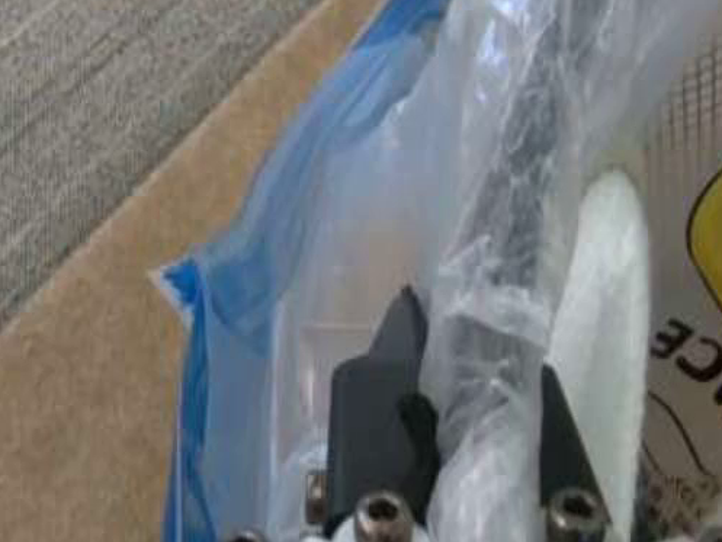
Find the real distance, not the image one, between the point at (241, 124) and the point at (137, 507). 269 millimeters
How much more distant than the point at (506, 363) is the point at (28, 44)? 514 millimeters
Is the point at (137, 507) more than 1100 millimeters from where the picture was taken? No
